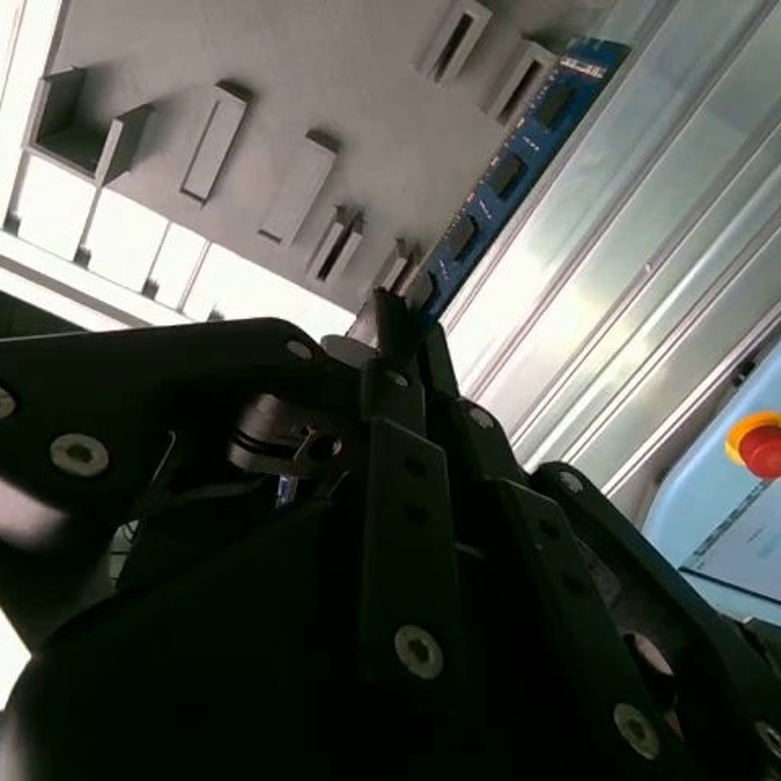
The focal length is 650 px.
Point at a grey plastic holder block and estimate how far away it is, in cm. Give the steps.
Position in the image: (223, 113)
Endpoints: (193, 199), (234, 85)
Size in the image = sqrt((234 - 193)**2 + (199 - 85)**2) = 121 px
Real size ~ 5.7 cm
Depth = focal length * real size / size in the image = 650 * 5.7 / 121 = 30.6 cm
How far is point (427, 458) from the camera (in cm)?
9.7
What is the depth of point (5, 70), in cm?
30.7
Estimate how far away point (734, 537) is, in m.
0.40
